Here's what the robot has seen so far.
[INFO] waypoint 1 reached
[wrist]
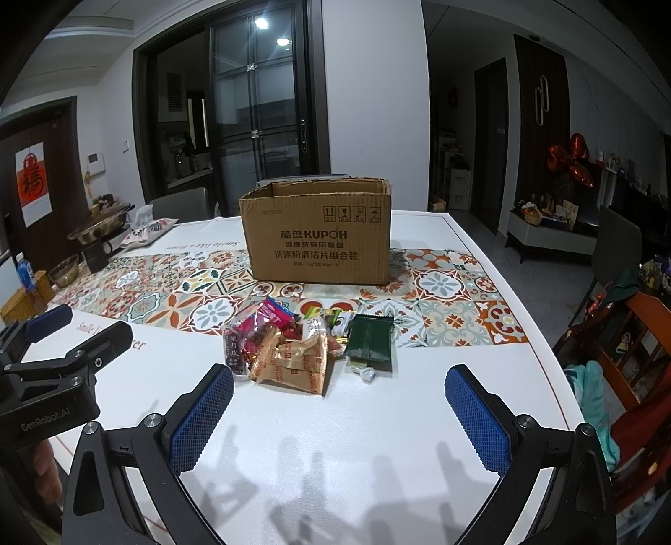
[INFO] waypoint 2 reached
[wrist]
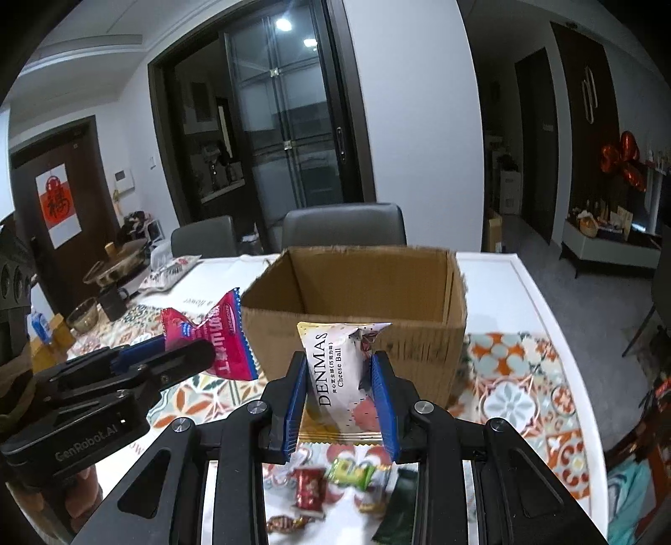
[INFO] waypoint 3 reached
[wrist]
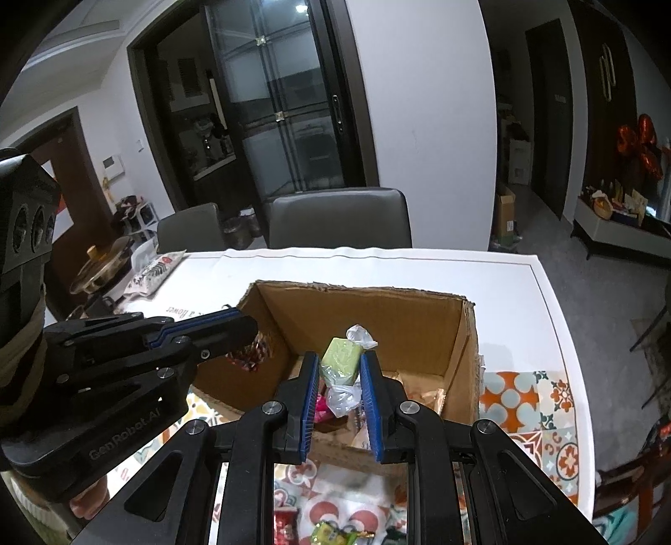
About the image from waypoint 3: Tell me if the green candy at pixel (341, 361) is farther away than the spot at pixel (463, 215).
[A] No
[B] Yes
A
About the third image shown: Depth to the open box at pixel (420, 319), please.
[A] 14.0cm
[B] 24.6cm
B
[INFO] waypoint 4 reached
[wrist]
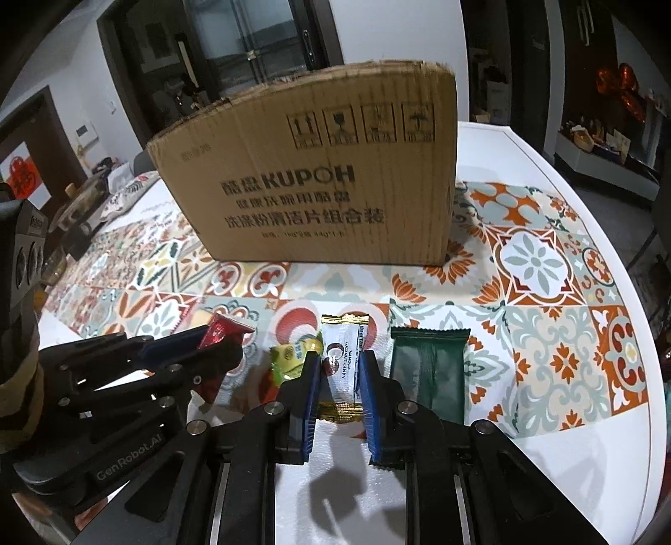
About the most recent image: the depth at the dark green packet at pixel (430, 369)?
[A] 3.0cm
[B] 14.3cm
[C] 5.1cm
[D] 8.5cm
B
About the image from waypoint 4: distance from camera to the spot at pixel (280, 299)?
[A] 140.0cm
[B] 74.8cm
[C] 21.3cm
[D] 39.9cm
C
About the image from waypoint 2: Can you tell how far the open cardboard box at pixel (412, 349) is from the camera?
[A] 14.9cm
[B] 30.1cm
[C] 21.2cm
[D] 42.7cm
C
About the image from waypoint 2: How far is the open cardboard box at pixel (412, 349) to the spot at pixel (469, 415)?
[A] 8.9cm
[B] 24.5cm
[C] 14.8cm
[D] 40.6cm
C
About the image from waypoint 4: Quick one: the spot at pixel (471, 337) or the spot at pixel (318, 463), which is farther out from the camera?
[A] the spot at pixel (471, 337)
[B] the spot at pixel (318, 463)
A
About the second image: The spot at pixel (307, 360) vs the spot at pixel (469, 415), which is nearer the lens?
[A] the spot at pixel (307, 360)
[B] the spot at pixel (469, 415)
A
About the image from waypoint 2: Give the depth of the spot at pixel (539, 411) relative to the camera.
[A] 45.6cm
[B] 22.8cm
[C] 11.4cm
B
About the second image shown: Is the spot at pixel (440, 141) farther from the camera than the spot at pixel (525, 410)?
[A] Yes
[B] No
A
